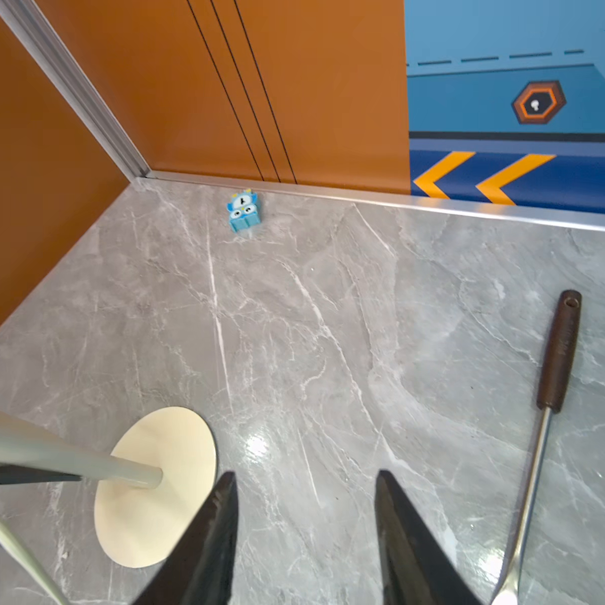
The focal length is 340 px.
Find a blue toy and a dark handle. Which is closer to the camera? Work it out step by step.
Blue toy: pixel (244, 217), depth ~ 53.8 cm
Dark handle: pixel (560, 349), depth ~ 29.9 cm
Depths: 29.9 < 53.8
Closer to the camera: dark handle
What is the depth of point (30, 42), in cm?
57.3
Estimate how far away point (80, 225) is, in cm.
70.8
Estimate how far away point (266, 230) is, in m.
0.53
